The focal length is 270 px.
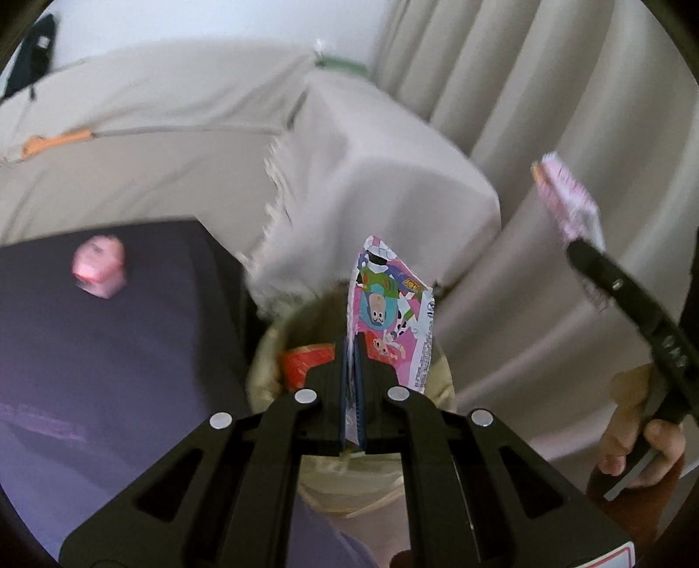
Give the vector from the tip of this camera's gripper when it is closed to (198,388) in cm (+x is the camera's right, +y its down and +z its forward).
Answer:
(-12.5, 5.8, 5.8)

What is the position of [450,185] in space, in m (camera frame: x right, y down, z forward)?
(0.138, -0.126, 0.323)

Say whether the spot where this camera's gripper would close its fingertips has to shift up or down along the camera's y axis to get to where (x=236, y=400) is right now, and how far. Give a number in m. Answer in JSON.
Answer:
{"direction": "down", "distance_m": 0.078}

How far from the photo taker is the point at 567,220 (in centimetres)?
12.3

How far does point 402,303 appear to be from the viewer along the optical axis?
14.7cm

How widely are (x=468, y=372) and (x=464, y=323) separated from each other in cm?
11.3

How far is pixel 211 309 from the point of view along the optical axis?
0.258 metres

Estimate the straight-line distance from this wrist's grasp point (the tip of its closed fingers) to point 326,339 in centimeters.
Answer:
18.0

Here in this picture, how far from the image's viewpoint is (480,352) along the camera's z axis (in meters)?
0.475

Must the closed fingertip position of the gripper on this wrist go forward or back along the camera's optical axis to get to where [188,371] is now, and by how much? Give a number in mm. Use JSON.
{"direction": "forward", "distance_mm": 65}

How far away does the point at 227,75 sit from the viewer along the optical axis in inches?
22.09

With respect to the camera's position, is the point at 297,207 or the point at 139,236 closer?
the point at 139,236

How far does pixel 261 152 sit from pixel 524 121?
0.575m

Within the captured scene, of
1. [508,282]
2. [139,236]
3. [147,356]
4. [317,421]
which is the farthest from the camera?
[508,282]

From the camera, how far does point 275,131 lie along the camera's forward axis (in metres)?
0.712

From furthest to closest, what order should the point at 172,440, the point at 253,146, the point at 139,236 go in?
the point at 253,146 → the point at 139,236 → the point at 172,440

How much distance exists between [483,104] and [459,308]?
0.420m

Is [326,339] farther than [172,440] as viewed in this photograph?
Yes

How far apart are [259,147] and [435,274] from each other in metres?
0.518

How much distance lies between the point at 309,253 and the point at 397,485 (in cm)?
27.4

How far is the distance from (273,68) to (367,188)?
64.7cm

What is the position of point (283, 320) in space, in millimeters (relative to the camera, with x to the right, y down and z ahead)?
(-65, 42, 271)

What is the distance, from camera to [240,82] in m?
0.590

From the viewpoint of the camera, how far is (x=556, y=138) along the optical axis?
28.5 cm

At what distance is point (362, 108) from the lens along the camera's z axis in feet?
1.315

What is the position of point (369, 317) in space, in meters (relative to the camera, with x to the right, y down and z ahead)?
(0.011, 0.019, 0.133)

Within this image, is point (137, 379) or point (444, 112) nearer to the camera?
point (137, 379)
